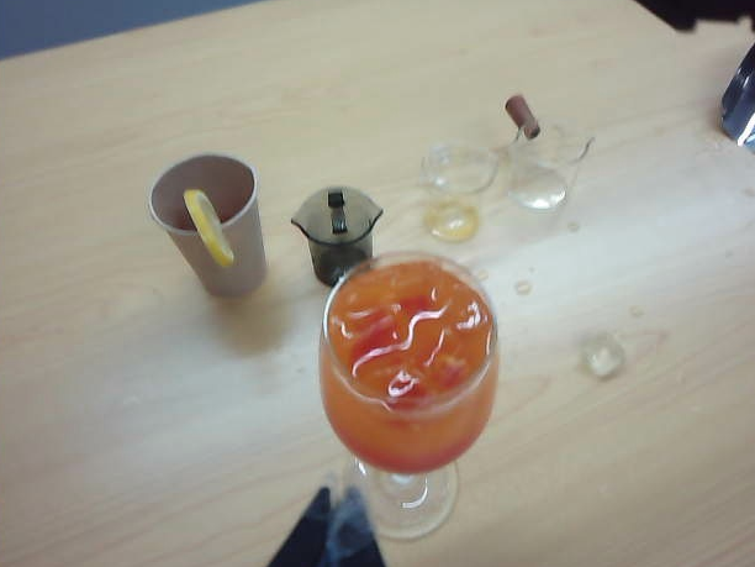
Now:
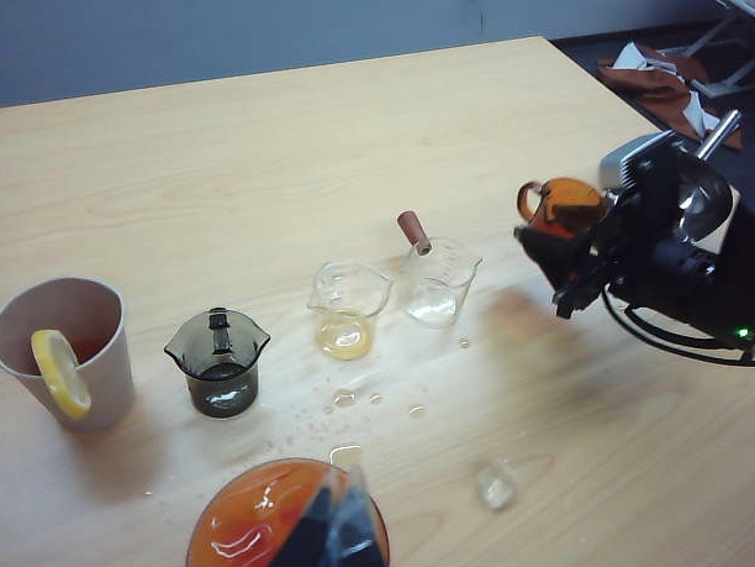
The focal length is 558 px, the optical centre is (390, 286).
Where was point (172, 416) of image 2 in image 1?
[298, 287]
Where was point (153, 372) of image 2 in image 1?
[280, 252]
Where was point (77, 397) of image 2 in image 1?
[223, 248]
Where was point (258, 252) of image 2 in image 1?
[369, 146]
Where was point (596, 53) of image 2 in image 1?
out of view
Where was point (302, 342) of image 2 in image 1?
[411, 227]
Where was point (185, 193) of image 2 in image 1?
[300, 95]
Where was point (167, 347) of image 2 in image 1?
[293, 219]
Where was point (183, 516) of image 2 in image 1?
[311, 367]
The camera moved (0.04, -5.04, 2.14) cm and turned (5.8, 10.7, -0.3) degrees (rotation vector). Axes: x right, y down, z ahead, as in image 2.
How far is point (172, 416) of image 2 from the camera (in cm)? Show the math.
In image 1: (298, 287)
Lens distortion: small
Corrected for the turn = (298, 287) rotated by (-5.8, -10.7, 0.3) degrees = (185, 345)
Disparity in y = 345 - 416 = -71 px
Pixels from centre = 345 - 286 = 59 px
Depth = (focal length * move down - pixels from centre * move ahead) / disparity = (558 * (-5.04) - 59 * 2.14) / (-71) = (-2812.32 - 126.26) / (-71) = -2938.58 / (-71) = 41.4 cm
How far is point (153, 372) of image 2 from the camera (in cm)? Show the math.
In image 1: (280, 252)
Lens distortion: small
Corrected for the turn = (280, 252) rotated by (-5.8, -10.7, 0.3) degrees = (166, 307)
Disparity in y = 307 - 372 = -65 px
Pixels from centre = 307 - 286 = 21 px
Depth = (focal length * move down - pixels from centre * move ahead) / disparity = (558 * (-5.04) - 21 * 2.14) / (-65) = (-2812.32 - 44.94) / (-65) = -2857.26 / (-65) = 44.0 cm
